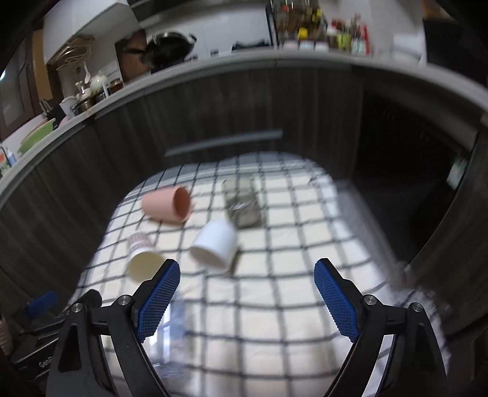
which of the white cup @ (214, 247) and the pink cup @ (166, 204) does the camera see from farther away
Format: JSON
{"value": "pink cup"}
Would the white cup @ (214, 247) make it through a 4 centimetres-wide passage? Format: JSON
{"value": false}
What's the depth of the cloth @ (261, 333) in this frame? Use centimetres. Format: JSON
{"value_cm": 21.3}
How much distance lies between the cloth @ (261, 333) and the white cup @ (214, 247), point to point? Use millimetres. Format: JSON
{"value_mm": 137}
